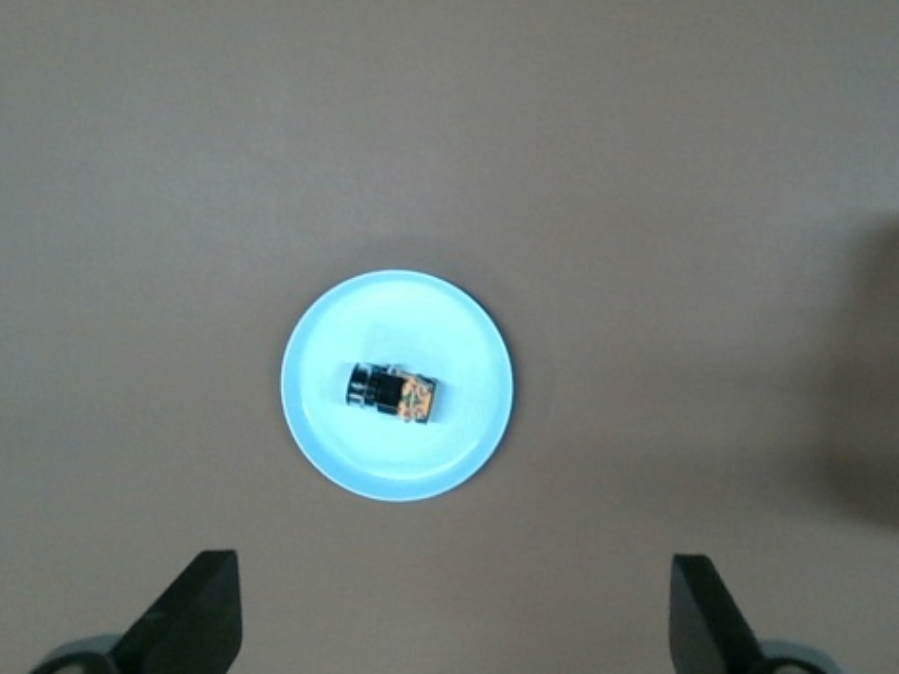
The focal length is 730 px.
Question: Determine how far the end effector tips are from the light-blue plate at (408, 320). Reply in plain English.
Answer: 441 millimetres away.

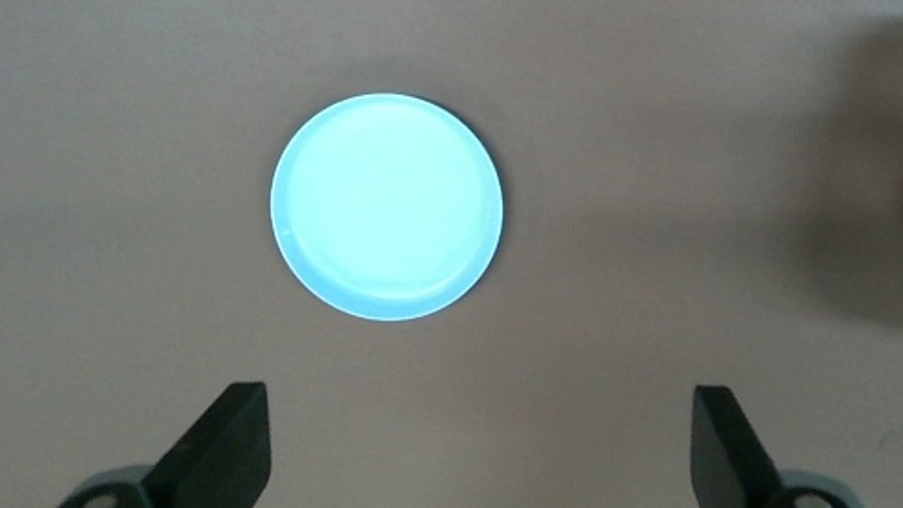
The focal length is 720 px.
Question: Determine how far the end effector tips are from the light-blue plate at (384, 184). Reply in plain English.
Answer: 438 millimetres away.

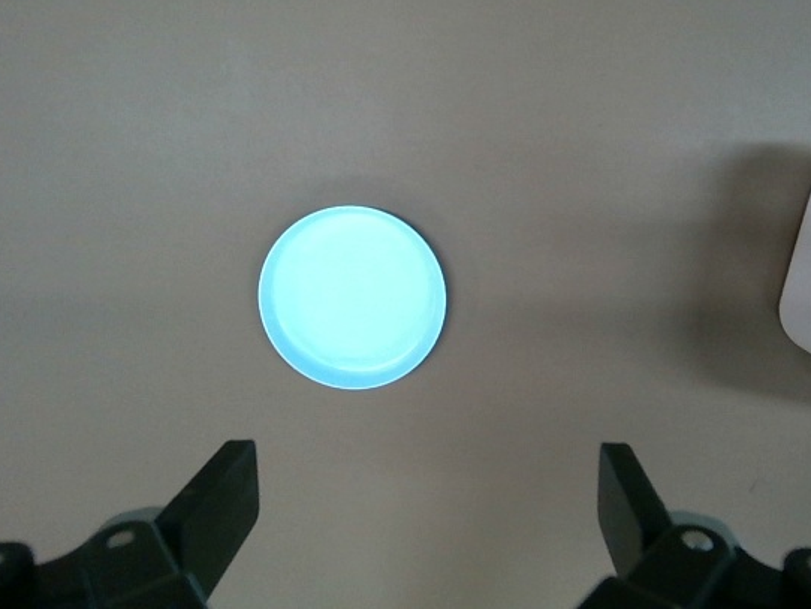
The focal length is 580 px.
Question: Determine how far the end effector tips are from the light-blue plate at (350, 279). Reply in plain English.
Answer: 437 millimetres away.

